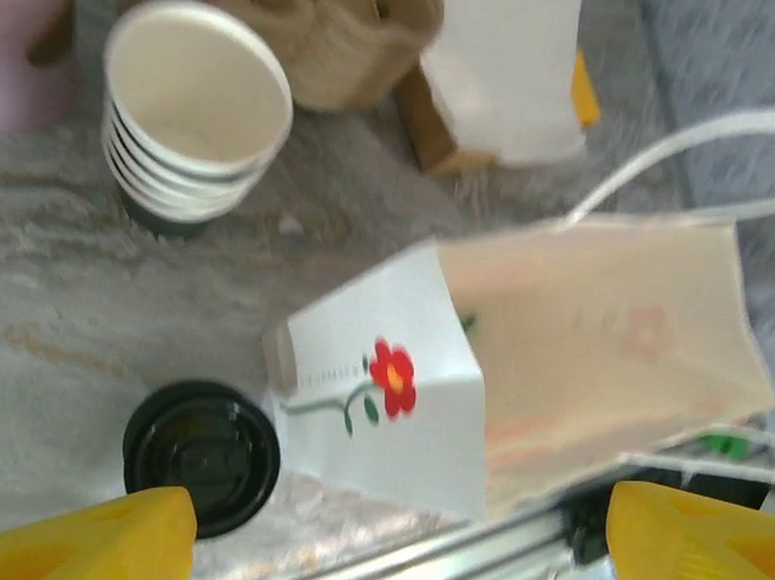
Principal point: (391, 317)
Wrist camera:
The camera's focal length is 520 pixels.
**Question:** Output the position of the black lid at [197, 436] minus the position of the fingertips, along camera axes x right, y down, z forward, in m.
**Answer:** (-0.125, 0.041, 0.239)

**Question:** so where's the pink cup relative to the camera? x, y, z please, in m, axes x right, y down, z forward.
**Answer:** (-0.216, -0.153, 0.297)

